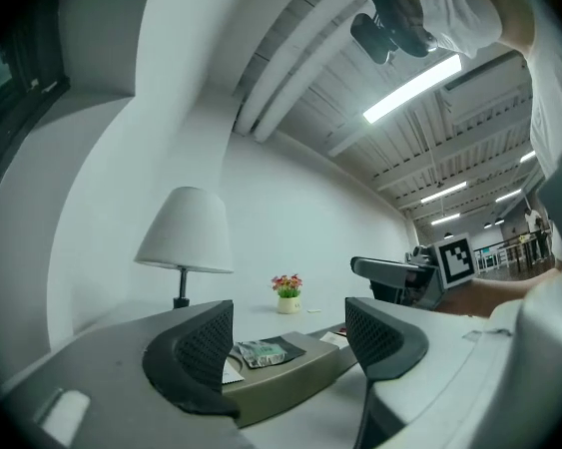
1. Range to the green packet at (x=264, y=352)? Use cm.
roughly 20.0 cm
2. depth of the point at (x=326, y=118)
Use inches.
roughly 71.1 in
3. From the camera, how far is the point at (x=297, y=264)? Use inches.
roughly 55.3 in
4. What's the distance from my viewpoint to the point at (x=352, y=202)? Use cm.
roughly 222.4 cm
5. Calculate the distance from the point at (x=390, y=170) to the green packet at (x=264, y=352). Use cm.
roughly 346.1 cm
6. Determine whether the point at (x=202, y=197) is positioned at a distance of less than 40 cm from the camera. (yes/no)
yes
